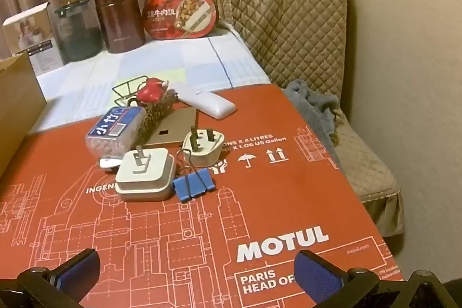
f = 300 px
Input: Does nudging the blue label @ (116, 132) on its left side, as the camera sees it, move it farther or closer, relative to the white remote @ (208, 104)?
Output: closer
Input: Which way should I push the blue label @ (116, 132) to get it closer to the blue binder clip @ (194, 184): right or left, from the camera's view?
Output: right
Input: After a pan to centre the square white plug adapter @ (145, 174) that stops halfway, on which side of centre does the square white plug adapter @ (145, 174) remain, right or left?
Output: left
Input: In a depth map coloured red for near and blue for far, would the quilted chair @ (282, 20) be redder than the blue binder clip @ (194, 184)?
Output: no
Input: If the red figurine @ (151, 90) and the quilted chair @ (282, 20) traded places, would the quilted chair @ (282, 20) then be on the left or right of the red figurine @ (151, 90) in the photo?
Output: left
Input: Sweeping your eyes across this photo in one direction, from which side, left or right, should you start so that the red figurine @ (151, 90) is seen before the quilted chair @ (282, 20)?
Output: left
